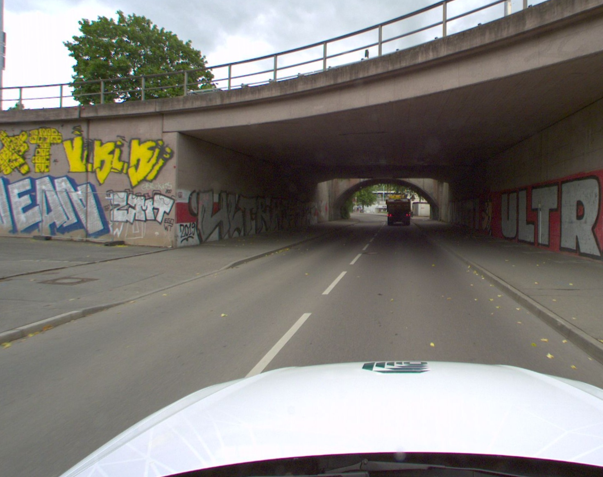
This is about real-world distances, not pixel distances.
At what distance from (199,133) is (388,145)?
320 inches

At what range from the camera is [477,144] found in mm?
16994

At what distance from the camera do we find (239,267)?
1249 centimetres

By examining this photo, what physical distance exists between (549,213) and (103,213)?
688 inches

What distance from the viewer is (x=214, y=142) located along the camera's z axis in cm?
1900

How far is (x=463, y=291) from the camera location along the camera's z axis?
750 cm

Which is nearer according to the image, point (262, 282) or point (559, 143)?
point (262, 282)

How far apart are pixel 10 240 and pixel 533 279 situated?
18868 mm

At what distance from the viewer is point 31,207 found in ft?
64.2

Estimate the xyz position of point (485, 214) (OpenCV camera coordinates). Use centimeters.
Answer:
(1145, -139, 2288)

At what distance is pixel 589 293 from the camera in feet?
20.0

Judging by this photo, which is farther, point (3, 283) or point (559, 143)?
point (559, 143)

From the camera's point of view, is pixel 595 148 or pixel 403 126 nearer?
pixel 595 148

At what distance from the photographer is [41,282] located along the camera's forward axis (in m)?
9.75

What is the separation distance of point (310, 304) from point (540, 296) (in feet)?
12.9

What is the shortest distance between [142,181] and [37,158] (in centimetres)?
534

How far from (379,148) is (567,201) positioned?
9893mm

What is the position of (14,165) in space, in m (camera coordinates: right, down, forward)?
(-11.70, -3.15, 19.80)

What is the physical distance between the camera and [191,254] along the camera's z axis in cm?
1491

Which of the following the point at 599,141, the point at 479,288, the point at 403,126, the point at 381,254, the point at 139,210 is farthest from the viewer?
the point at 139,210

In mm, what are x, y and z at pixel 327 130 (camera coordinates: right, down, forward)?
(1069, -4038, 14948)

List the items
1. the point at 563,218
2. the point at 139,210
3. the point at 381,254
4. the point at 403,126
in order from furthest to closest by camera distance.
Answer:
the point at 139,210 → the point at 381,254 → the point at 403,126 → the point at 563,218

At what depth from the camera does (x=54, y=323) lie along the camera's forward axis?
6708 mm
